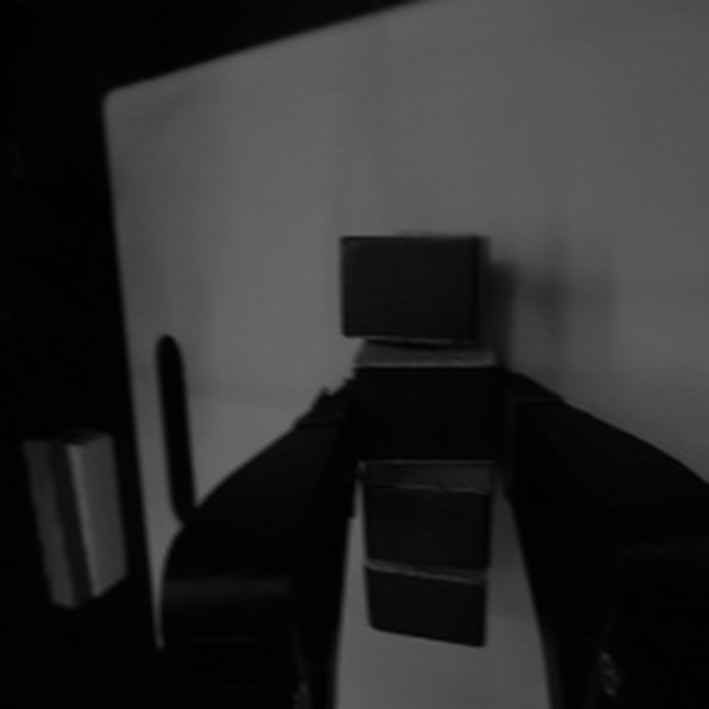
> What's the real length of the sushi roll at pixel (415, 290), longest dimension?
The true length of the sushi roll at pixel (415, 290), not its pixel size, is 3.7 centimetres.
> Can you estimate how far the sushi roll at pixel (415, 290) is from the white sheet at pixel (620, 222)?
A straight line from the white sheet at pixel (620, 222) to the sushi roll at pixel (415, 290) would be 7.6 centimetres long.
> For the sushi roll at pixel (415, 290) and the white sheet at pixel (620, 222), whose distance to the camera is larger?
As for the sushi roll at pixel (415, 290) and the white sheet at pixel (620, 222), the farther away is the white sheet.
